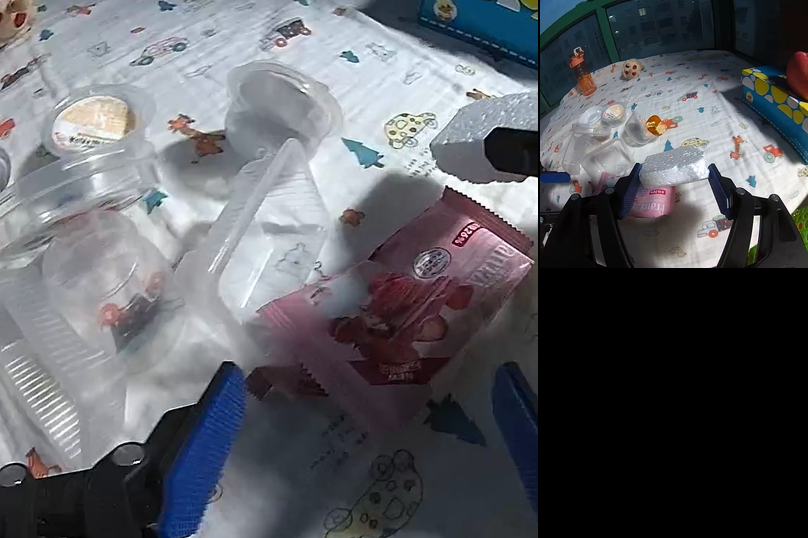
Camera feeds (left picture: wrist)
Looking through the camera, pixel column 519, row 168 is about 14 centimetres away.
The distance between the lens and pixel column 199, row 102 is 28 centimetres.
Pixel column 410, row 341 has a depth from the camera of 16 centimetres.
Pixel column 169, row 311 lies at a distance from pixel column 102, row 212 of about 6 centimetres.
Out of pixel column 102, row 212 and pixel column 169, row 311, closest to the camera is pixel column 102, row 212.
